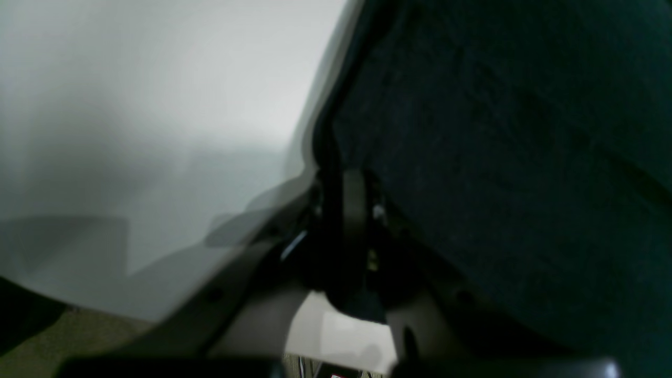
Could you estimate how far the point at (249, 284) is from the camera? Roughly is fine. 65 millimetres.
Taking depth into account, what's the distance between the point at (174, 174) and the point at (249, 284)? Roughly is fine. 63 millimetres.
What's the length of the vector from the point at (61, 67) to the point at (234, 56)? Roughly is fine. 58 millimetres.
